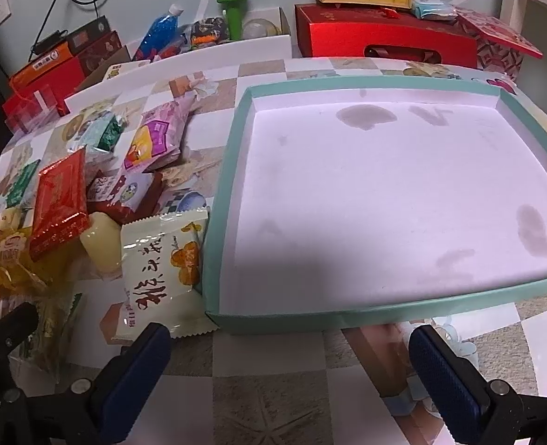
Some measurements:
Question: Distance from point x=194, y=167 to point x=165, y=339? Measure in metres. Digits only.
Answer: 0.175

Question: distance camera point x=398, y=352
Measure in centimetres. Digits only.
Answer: 12.8

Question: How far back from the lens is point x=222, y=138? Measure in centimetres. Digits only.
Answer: 26.7

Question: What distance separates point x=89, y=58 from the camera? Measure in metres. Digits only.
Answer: 0.460

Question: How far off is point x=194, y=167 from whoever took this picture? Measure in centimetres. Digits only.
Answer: 24.4

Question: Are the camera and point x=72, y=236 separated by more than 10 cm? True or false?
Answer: True

